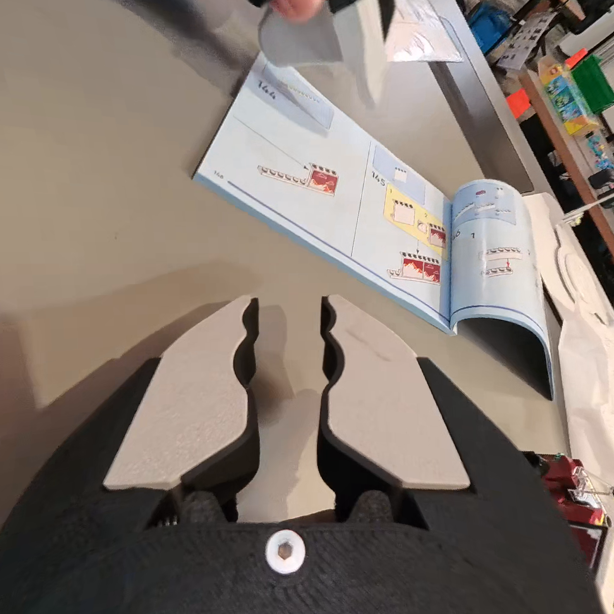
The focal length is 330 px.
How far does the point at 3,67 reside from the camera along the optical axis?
0.439ft

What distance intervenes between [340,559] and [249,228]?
155mm

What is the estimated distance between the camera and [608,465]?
0.266 m

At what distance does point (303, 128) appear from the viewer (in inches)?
8.76

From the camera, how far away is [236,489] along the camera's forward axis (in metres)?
0.073

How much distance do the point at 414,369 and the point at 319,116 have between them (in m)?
0.209

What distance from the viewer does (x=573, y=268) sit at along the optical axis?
0.401 meters

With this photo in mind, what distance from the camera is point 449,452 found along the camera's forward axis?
69mm

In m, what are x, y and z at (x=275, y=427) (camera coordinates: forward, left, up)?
(0.148, 0.015, -0.055)

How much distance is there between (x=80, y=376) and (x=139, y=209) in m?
0.075

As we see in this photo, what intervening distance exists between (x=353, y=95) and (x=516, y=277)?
0.188 m

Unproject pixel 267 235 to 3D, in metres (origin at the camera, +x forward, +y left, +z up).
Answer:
(0.182, 0.022, 0.038)

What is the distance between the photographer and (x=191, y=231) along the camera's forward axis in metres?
0.157

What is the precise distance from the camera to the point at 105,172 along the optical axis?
0.143 meters

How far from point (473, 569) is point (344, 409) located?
0.036 m

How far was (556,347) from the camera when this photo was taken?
0.337 metres

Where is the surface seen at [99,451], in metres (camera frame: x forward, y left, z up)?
(0.065, 0.043, -0.030)
